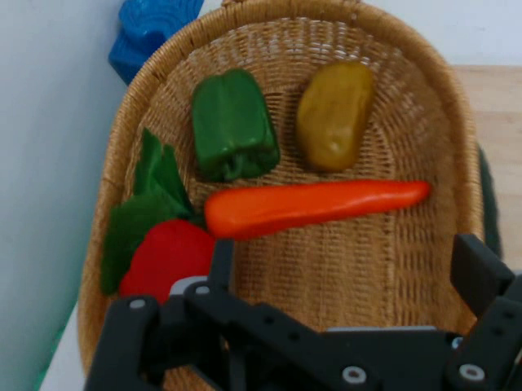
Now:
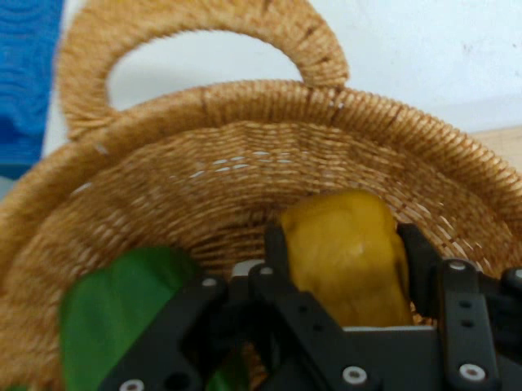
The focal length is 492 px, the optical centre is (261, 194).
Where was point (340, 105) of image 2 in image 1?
[358, 10]
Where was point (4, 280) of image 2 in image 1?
[169, 75]
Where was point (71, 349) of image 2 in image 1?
[198, 106]
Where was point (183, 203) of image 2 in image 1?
[264, 69]
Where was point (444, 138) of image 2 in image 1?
[404, 30]
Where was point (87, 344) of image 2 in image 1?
[207, 105]
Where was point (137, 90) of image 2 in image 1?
hidden
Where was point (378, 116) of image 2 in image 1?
[375, 17]
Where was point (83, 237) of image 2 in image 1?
[208, 72]
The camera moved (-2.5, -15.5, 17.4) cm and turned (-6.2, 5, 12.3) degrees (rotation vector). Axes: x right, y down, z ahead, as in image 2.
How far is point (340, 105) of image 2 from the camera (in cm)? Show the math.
Match in image 1: (358, 10)
Lens distortion: small
Corrected for the turn = (358, 10) rotated by (6.2, -5, -12.3) degrees = (269, -64)
Disparity in y = -64 - 105 = -169 px
Pixels from centre = -64 - 194 = -258 px
Depth = (focal length * move down - pixels from centre * move ahead) / disparity = (492 * (-15.5) - (-258) * 17.4) / (-169) = (-7626 - (-4489.2)) / (-169) = -3136.8 / (-169) = 18.6 cm
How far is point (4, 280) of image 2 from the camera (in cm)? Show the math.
Match in image 1: (169, 75)
Lens distortion: small
Corrected for the turn = (169, 75) rotated by (6.2, -5, -12.3) degrees = (90, 42)
Disparity in y = 42 - 280 = -238 px
Pixels from centre = 42 - 194 = -152 px
Depth = (focal length * move down - pixels from centre * move ahead) / disparity = (492 * (-15.5) - (-152) * 17.4) / (-238) = (-7626 - (-2644.8)) / (-238) = -4981.2 / (-238) = 20.9 cm
